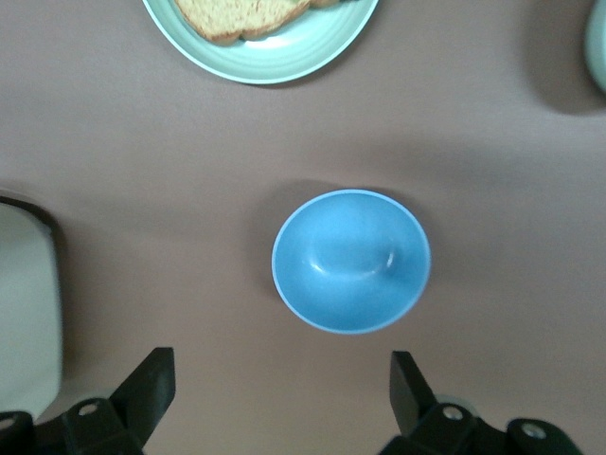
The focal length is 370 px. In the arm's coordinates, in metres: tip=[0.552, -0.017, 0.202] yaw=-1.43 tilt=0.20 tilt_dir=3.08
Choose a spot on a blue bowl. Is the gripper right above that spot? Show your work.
Blue bowl: at (352, 262)
Going straight down, the gripper lands at: (302, 241)
Offset right in the image ≈ 0.048 m
Offset up in the image ≈ -0.026 m
Image right, in the arm's axes = (cos(yaw), sin(yaw)) = (cos(-1.43), sin(-1.43)) = (0.140, -0.990)
Image up, in the arm's axes = (-sin(yaw), cos(yaw)) = (0.990, 0.140)
Move = offset right × image right + offset up × image up = 0.048 × (0.140, -0.990) + (-0.026) × (0.990, 0.140) = (-0.019, -0.051) m
Target = tip + move = (0.552, -0.017) + (-0.019, -0.051) = (0.533, -0.068) m
Length of the move = √((-0.019)² + (-0.051)²) = 0.054 m
Lined up (within 0.02 m)? 0.054 ≥ 0.02, so no
